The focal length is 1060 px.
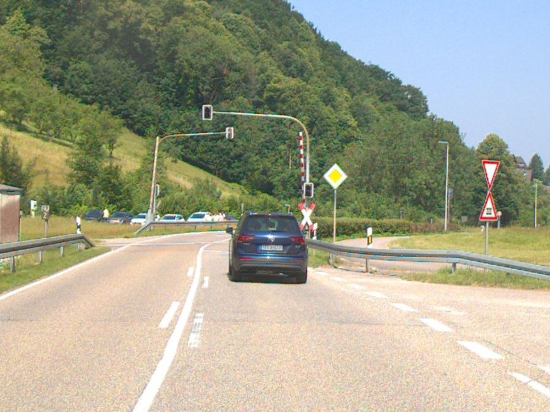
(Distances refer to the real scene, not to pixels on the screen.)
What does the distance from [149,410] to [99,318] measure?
7588 millimetres

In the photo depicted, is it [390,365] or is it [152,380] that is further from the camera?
[390,365]

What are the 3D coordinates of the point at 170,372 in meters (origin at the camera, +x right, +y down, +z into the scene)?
(-1.04, 1.58, 10.61)

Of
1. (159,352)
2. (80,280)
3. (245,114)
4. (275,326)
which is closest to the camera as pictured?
(159,352)

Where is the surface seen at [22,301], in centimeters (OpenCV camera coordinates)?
(-436, 159, 1852)

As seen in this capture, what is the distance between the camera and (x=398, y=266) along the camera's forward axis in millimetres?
32116

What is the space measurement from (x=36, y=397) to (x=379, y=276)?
2036cm

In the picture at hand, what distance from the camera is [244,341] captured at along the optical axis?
43.8 ft

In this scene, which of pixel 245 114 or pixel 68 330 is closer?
pixel 68 330

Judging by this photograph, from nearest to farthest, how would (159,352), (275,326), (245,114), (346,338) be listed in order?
(159,352) → (346,338) → (275,326) → (245,114)

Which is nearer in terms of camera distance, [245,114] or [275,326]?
[275,326]

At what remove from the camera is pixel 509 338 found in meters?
14.4

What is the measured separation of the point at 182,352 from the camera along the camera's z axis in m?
12.2

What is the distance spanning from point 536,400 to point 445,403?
846 millimetres

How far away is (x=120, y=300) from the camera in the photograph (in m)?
19.1

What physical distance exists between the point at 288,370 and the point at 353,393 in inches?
58.2

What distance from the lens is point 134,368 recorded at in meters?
10.8

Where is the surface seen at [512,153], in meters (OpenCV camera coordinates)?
(6.17, -1.31, 27.45)

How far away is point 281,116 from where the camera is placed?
48639 millimetres

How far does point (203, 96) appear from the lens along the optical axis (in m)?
48.9

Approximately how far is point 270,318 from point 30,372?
6298 millimetres

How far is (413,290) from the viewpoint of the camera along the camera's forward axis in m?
23.8

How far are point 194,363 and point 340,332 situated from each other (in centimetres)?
380
